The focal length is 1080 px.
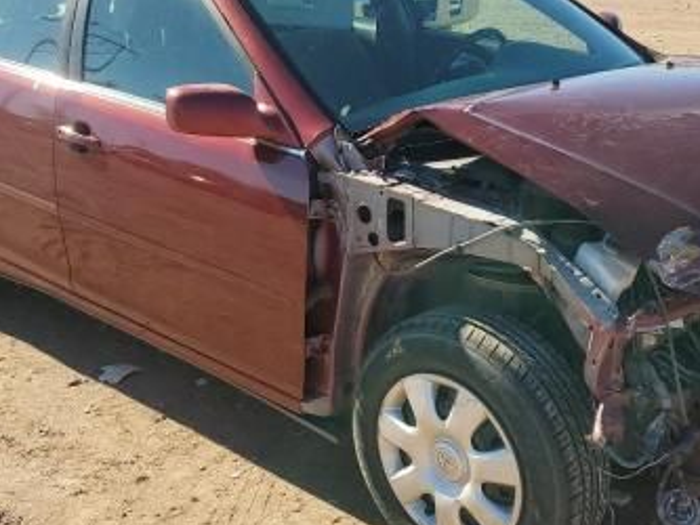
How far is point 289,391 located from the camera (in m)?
3.34

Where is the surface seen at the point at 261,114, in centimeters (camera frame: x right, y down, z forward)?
(-26, -44, 316)

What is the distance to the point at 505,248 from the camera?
8.91 ft

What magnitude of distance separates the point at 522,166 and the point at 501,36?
1270 mm

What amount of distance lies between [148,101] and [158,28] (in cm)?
28

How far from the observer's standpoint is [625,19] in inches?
520

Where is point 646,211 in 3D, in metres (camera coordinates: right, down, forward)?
(0.71, -0.12, 2.58)

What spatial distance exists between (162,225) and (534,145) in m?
1.34

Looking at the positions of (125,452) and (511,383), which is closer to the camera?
(511,383)

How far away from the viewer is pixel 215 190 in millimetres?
3319

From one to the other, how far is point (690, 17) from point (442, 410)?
1146cm

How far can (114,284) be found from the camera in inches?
153

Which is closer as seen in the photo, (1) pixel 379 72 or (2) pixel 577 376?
(2) pixel 577 376

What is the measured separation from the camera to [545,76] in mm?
3660

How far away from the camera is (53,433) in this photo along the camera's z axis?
3.96 m

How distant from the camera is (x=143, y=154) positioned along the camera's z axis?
354 centimetres

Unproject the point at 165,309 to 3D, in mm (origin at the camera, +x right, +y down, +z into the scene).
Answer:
(-632, 161, 3701)

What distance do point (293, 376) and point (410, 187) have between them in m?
0.75

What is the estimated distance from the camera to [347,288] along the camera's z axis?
3.13 metres

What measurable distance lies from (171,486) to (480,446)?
1219 mm

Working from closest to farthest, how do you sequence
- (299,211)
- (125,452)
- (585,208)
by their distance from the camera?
(585,208)
(299,211)
(125,452)

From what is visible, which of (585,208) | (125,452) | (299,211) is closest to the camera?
(585,208)

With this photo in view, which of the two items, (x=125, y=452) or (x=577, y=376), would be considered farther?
(x=125, y=452)
